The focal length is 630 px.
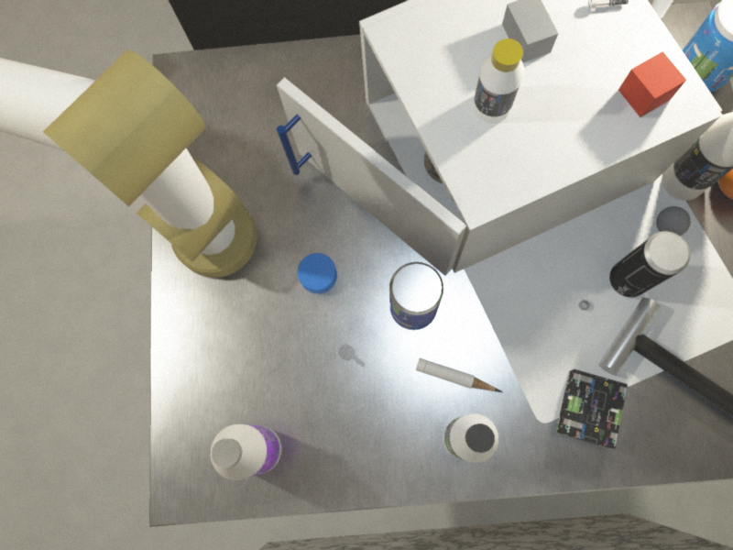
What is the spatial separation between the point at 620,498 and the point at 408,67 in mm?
1283

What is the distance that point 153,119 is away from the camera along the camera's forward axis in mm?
507

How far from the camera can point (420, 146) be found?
922 mm

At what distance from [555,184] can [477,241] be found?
11.4cm

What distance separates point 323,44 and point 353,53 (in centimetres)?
4.9

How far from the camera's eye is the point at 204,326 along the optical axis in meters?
0.880

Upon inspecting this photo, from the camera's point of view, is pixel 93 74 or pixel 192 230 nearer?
pixel 192 230

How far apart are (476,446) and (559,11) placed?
0.522 metres

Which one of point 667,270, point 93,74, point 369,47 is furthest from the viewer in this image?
point 93,74

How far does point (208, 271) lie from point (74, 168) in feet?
3.999

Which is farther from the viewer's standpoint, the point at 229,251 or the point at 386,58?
the point at 229,251

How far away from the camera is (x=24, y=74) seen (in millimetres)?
565

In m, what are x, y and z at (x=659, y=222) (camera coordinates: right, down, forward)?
(0.400, -0.072, 0.862)

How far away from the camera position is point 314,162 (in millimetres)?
911

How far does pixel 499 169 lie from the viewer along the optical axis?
715mm

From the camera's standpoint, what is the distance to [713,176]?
813 mm

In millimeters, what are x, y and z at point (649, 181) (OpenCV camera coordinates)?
(397, -132, 885)

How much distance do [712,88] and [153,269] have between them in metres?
0.852

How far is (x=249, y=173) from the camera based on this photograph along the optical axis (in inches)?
36.81

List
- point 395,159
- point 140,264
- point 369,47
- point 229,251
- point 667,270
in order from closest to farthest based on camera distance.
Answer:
1. point 667,270
2. point 369,47
3. point 229,251
4. point 395,159
5. point 140,264

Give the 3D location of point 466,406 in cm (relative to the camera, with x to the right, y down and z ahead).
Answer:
(13.3, 17.5, 83.8)

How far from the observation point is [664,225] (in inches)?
33.65

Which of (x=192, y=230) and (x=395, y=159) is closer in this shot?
(x=192, y=230)
